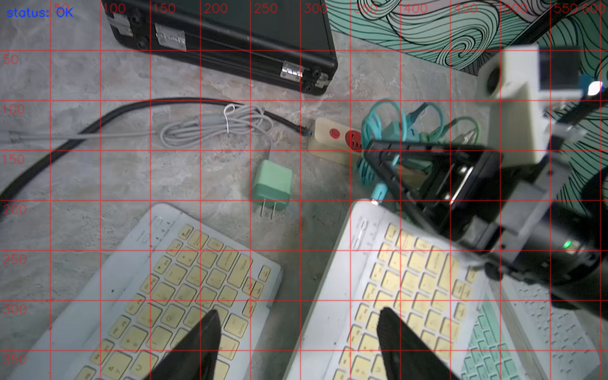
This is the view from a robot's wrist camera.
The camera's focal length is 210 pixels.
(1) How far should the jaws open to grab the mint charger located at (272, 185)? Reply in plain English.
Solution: Around 43mm, I'd say.
